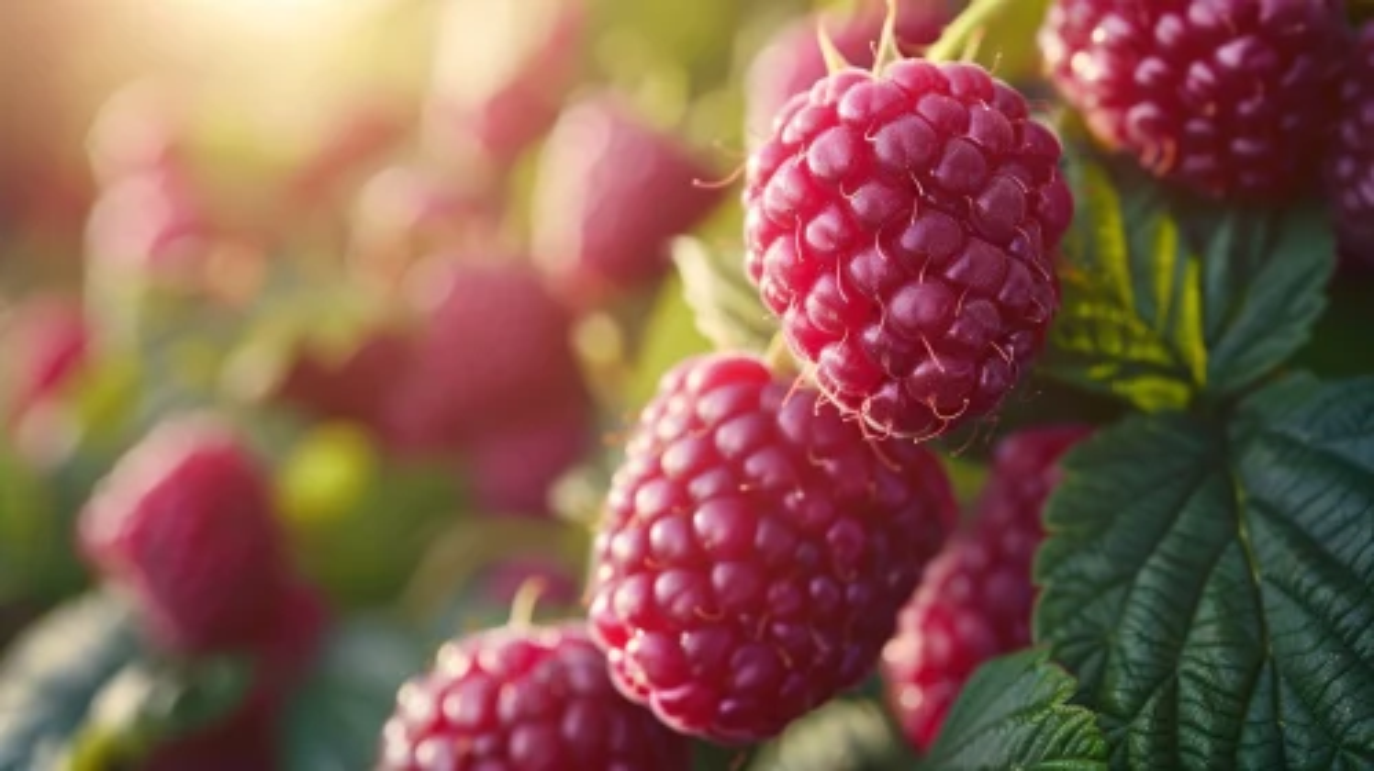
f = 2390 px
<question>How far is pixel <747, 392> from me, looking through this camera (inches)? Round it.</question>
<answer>6 in</answer>
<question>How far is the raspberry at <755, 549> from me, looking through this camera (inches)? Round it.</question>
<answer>6 in</answer>
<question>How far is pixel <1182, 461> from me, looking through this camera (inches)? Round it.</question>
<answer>6 in</answer>
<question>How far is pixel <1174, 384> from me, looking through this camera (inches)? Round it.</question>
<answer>6 in</answer>
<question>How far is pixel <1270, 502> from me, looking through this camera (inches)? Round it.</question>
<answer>6 in</answer>
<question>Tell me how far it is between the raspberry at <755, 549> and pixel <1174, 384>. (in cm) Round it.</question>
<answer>3 cm</answer>
